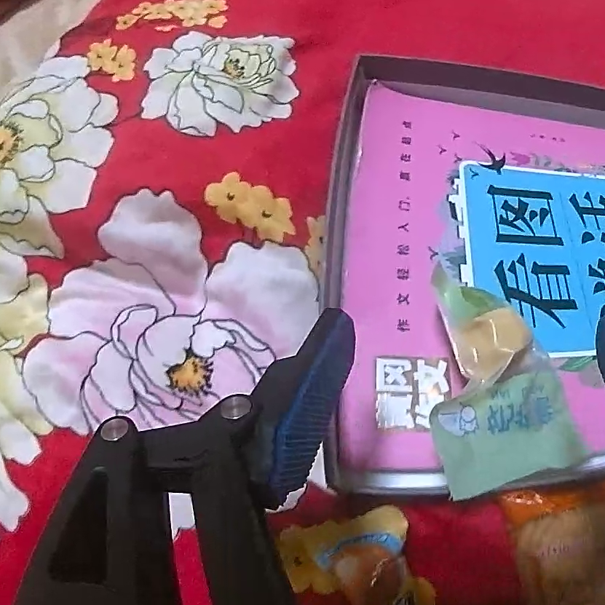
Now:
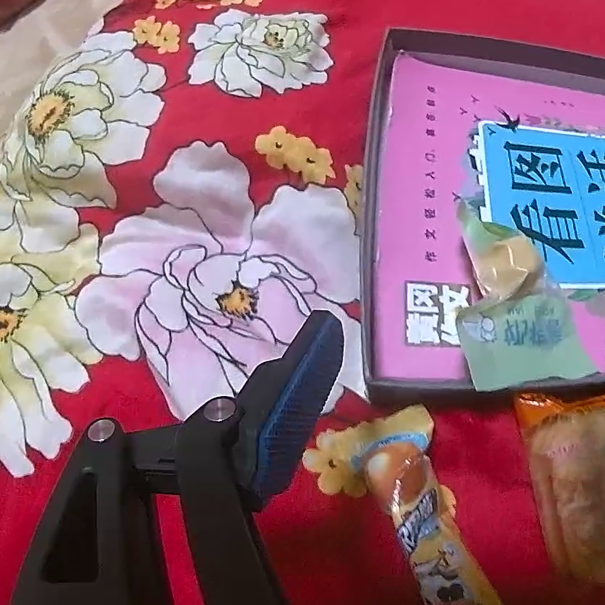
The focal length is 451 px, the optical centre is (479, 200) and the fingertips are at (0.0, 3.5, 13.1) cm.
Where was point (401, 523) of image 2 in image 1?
out of view
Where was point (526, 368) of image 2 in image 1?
[512, 462]
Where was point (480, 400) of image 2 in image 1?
[459, 502]
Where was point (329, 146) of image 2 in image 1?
[289, 195]
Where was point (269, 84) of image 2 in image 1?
[225, 120]
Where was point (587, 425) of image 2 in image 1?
[580, 523]
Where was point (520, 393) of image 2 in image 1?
[504, 493]
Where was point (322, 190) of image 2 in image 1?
[279, 249]
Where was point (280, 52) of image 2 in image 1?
[240, 82]
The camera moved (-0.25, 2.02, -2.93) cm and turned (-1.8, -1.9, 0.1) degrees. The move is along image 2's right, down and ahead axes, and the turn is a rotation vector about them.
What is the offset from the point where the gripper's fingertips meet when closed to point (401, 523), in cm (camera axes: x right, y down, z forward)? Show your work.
Match in image 1: out of view, so can't triangulate
Depth by eye ≈ 12.0 cm
Right of the camera ≈ -2.6 cm
Down from the camera ≈ 10.7 cm
From the fingertips = (right, down, depth) - fingertips = (-2.6, 10.7, 12.0) - (0.0, 3.5, 13.1) = (-2.6, 7.2, -1.1) cm
Between the fingers? no
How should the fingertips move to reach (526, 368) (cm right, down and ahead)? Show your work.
Match in image 1: (512, 462)
Lens distortion: too large to triangulate
Depth by eye ≈ 17.4 cm
Right of the camera ≈ 1.9 cm
Down from the camera ≈ 6.9 cm
From the fingertips = (right, down, depth) - fingertips = (1.9, 6.9, 17.4) - (0.0, 3.5, 13.1) = (1.9, 3.4, 4.3) cm
Between the fingers? no
